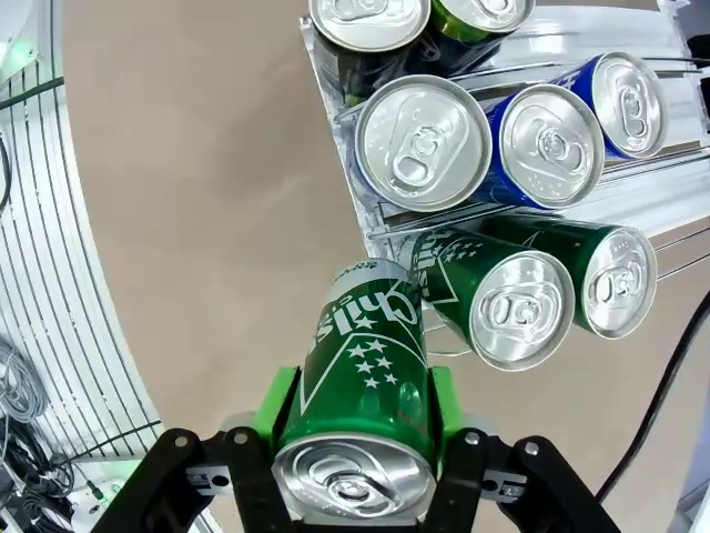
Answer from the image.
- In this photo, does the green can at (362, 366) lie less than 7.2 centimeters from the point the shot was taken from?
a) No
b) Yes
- a
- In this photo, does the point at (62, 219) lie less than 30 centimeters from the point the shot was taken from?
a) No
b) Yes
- a
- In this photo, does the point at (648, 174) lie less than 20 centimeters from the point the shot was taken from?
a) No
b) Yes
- a
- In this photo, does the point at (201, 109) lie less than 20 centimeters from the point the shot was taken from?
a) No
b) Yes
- a
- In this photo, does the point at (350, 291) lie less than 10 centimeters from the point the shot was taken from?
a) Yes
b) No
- b
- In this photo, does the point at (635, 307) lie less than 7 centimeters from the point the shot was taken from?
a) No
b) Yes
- a
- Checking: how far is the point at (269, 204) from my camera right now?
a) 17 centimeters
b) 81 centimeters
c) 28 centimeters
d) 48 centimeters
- c
